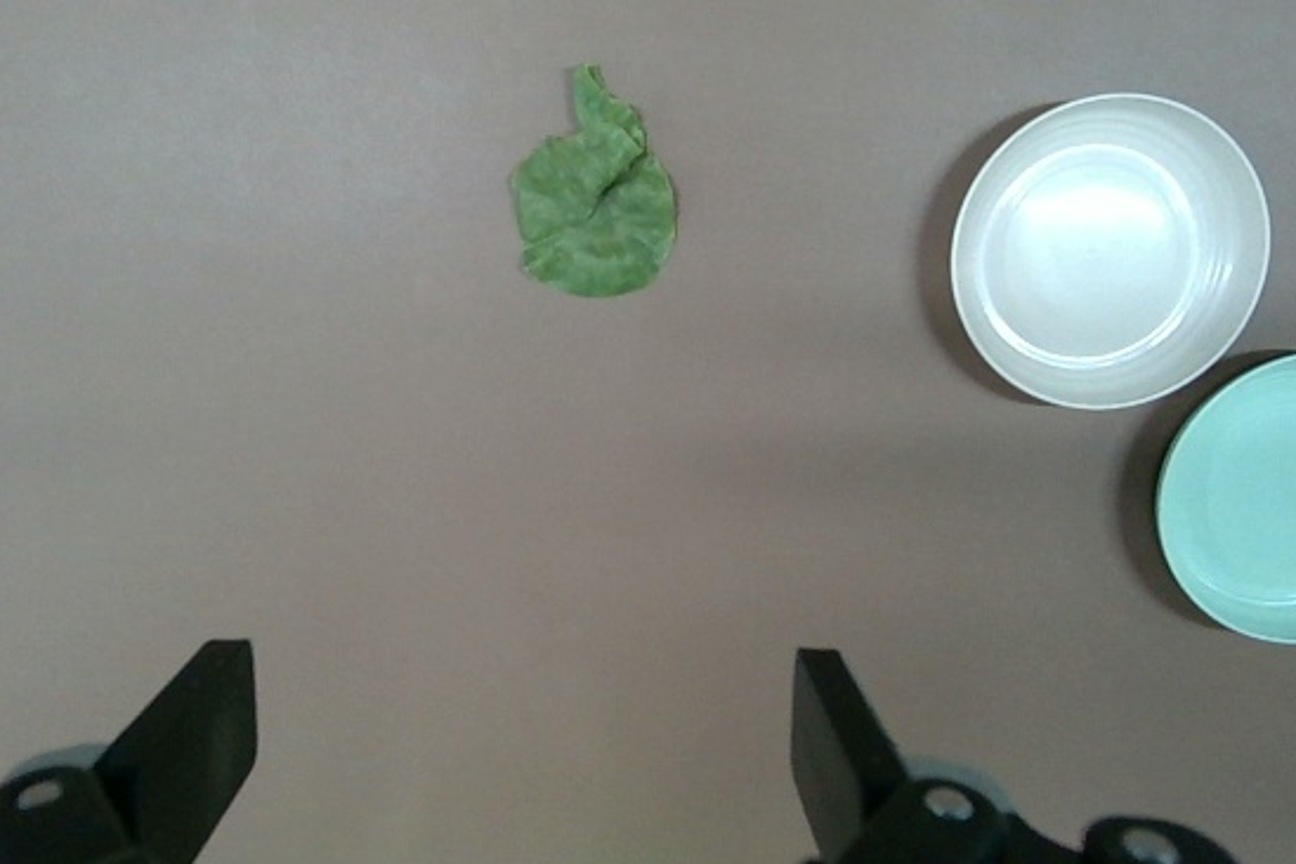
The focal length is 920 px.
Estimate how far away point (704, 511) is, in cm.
62.2
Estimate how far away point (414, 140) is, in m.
0.590
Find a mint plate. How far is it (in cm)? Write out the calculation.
Location: (1259, 501)
Opposite edges: (1242, 374), (1242, 633)
Apparent size = 633 - 374 = 259 px
Physical size ≈ 17.8 cm
Distance from the camera = focal length × physical size / apparent size = 920 × 17.8 / 259 = 63.2 cm
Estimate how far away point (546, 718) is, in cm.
64.5
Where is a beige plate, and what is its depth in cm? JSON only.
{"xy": [1108, 251], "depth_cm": 58.2}
